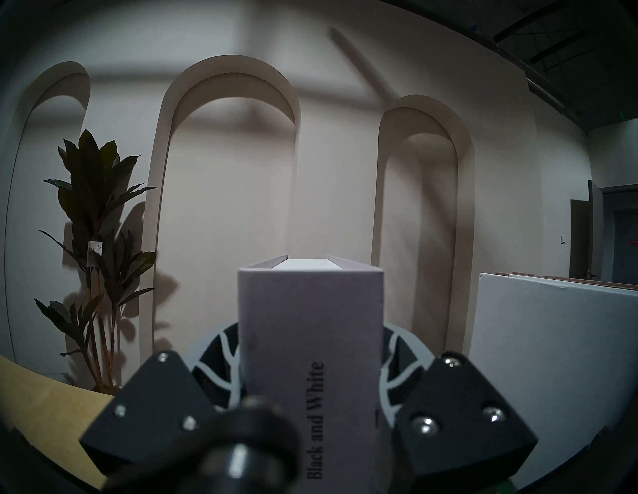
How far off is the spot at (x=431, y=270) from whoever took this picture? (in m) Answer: 1.77
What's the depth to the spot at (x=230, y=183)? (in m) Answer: 1.48
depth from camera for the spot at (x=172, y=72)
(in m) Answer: 1.21
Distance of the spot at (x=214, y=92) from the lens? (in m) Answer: 1.45
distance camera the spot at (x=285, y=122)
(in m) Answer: 1.54
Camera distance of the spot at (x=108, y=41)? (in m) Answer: 1.11
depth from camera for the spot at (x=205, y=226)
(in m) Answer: 1.45
